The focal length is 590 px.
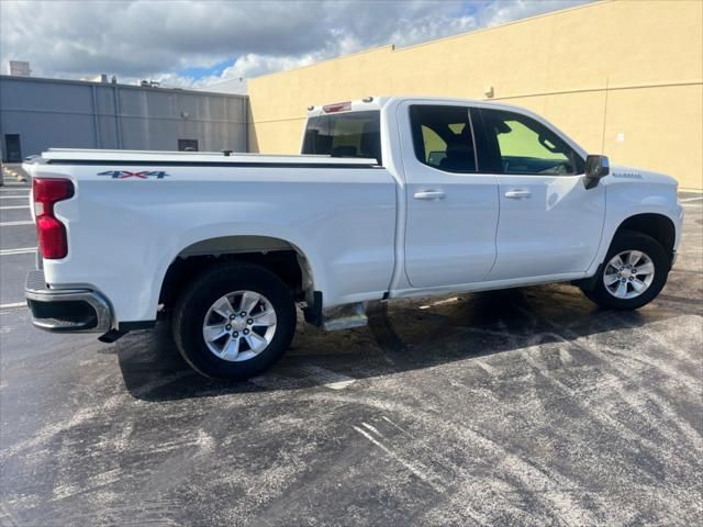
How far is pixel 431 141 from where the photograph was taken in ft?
15.6

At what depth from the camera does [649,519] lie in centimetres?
279

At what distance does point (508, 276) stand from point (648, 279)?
1.81 m

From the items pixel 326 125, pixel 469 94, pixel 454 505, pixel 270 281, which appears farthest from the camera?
pixel 469 94

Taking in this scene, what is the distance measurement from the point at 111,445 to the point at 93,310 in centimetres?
84

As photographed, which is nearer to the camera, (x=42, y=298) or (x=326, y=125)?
(x=42, y=298)

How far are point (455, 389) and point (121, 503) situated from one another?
2309 millimetres

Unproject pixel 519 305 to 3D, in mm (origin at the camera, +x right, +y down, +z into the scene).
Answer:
(1799, 454, 6336)

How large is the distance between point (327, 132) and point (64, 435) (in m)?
3.40

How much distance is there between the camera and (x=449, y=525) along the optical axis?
107 inches

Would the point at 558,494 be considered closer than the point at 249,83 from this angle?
Yes

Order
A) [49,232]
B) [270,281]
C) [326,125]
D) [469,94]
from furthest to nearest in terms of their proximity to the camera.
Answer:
[469,94]
[326,125]
[270,281]
[49,232]

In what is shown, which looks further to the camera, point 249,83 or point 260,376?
point 249,83

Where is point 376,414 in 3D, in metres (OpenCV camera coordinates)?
(0.16, 0.98, 3.82)

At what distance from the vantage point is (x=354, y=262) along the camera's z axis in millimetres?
4414

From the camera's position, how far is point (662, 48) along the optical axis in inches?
759

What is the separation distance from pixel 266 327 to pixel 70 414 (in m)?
1.38

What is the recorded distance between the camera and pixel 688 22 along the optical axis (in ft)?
60.2

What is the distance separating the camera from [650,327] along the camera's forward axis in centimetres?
564

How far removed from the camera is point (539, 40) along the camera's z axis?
2311 centimetres

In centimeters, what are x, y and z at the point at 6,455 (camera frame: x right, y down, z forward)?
(-192, 107, 328)

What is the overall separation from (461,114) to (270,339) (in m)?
2.50

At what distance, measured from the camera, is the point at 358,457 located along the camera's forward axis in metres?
3.30
